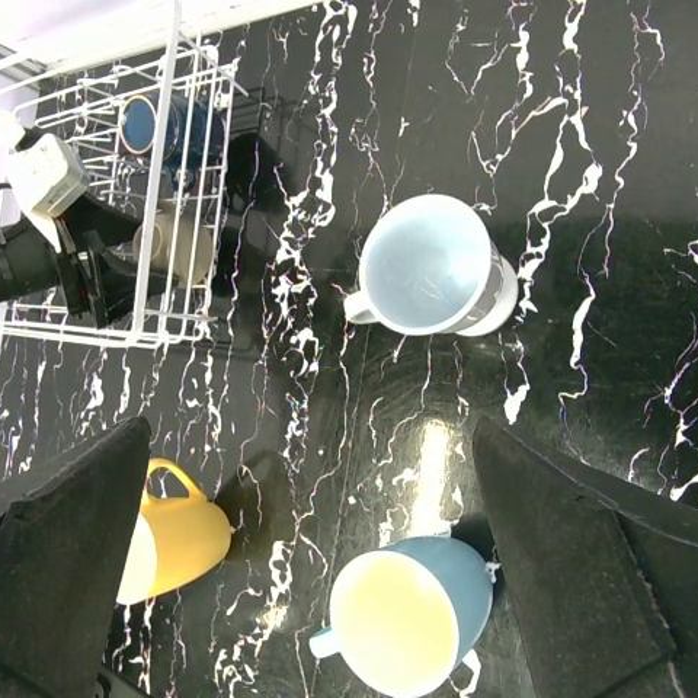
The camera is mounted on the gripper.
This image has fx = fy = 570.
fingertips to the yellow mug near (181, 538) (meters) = 0.37
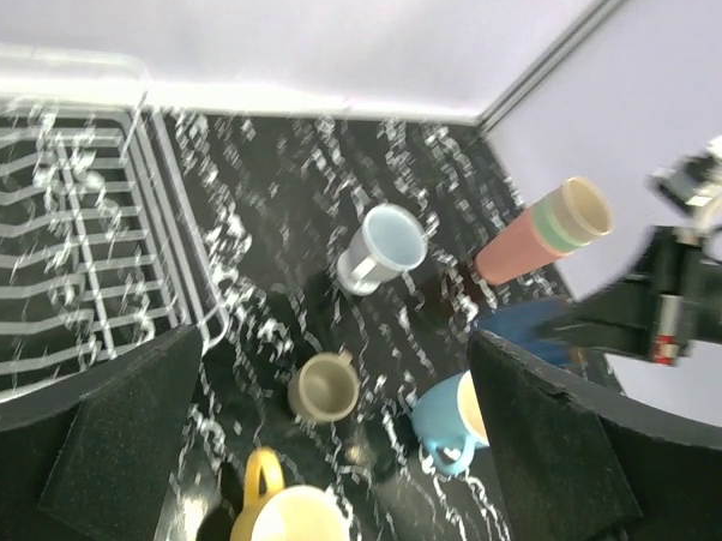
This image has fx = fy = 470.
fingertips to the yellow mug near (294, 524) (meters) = 0.30
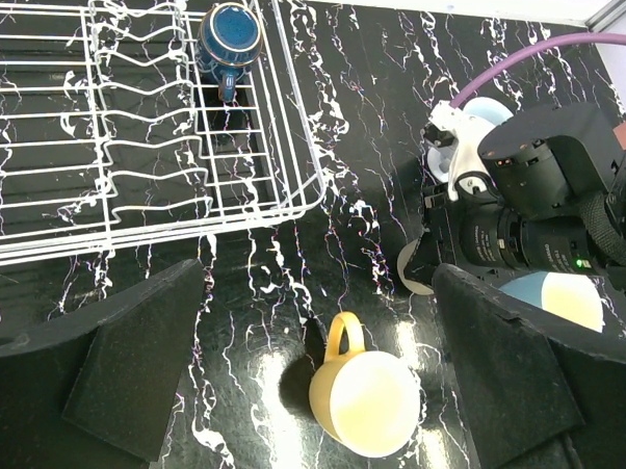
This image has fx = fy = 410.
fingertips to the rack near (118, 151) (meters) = 0.37
